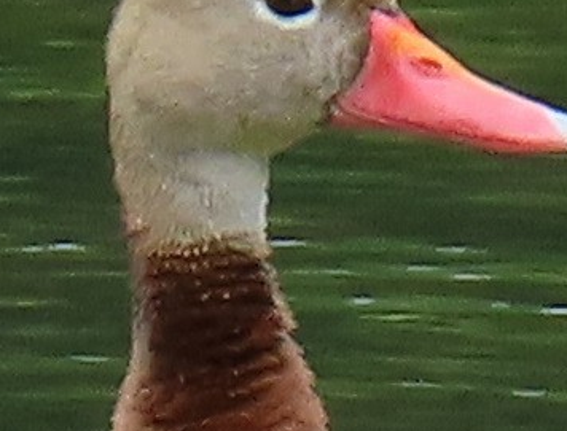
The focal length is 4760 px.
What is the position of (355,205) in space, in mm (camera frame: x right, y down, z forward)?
(228, -30, 14994)

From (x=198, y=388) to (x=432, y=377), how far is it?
171 inches

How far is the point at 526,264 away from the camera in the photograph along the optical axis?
1442cm

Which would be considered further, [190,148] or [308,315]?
[308,315]

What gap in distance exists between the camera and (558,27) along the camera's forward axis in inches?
696

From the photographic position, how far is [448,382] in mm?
13229

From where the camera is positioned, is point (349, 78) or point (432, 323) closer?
point (349, 78)

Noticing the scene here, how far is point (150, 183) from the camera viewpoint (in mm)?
8975

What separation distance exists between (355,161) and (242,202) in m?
6.67

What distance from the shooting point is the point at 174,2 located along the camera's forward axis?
8921mm

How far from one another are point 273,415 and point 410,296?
196 inches

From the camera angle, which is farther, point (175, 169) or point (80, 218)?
point (80, 218)

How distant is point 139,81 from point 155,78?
3 cm

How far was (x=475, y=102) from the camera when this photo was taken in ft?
30.9

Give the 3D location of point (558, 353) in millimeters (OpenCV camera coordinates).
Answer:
(786, 397, 13622)

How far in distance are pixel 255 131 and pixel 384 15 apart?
0.46 m

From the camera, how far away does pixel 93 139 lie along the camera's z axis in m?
15.9

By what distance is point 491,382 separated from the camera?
43.4ft

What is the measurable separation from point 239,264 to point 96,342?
4.61 meters

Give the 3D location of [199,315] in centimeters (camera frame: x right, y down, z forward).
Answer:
(-16, 19, 901)

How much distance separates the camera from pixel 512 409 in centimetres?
1308
